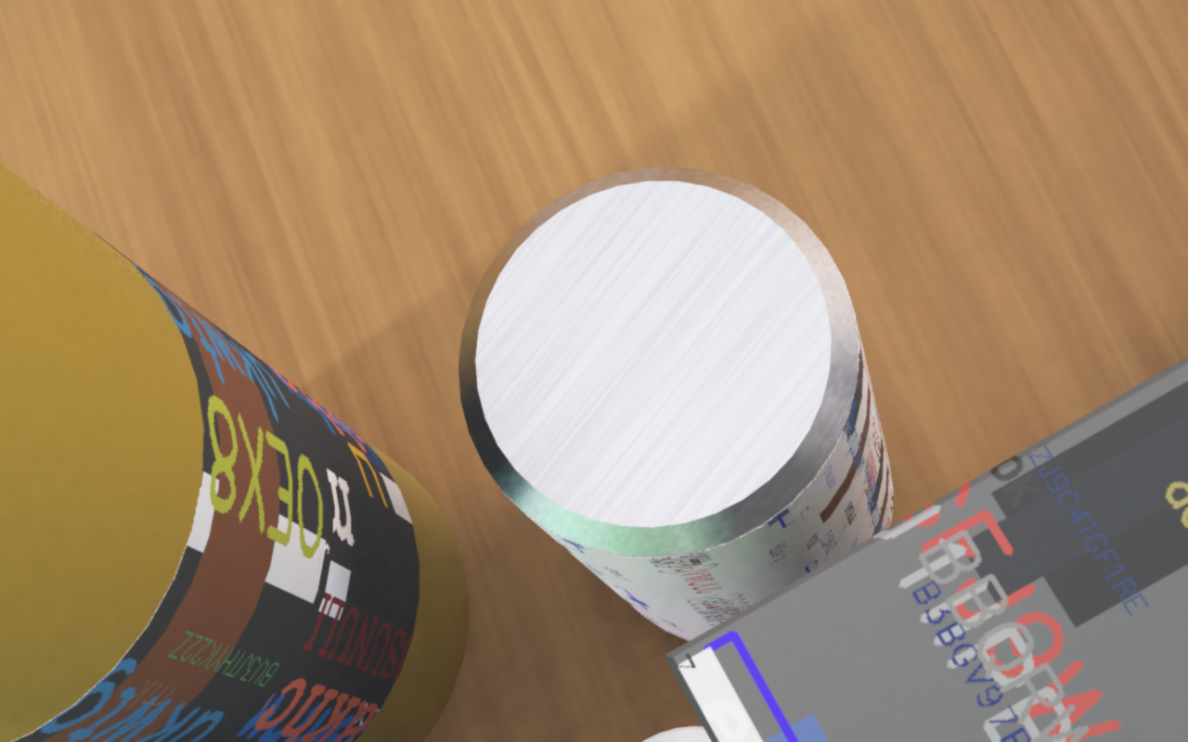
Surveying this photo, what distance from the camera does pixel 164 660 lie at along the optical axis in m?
0.296

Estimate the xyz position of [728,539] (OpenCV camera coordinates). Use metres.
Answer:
(0.021, 0.027, 0.308)

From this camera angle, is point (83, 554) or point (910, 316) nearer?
point (83, 554)

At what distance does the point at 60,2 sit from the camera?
499 millimetres

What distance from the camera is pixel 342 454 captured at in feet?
1.204

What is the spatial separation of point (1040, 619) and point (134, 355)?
13.3 centimetres

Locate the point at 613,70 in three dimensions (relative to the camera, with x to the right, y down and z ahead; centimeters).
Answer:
(0.5, -7.1, 46.4)

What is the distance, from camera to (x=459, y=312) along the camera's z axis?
45.6 cm

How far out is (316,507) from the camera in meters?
0.338

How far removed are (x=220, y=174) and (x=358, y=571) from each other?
0.500 feet

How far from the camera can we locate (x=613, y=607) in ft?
1.411

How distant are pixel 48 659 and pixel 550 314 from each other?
99 millimetres

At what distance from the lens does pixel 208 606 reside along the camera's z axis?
0.300 meters

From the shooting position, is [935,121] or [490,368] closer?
[490,368]

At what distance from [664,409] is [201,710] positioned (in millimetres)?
90

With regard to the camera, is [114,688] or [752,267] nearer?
[114,688]

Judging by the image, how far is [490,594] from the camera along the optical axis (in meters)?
0.436
